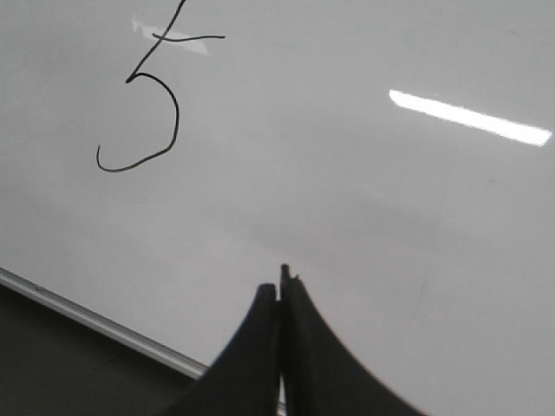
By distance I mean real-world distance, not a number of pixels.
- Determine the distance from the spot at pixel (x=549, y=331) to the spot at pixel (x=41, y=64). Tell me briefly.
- Somewhere around 49.1 centimeters.
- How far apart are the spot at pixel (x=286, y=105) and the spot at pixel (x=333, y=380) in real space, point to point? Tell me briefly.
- Straight line: 29.6 centimeters.
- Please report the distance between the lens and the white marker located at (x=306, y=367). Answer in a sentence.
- I don't see any white marker in this image.
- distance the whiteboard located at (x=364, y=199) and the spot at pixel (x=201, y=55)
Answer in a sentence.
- I get 18.3 centimeters.
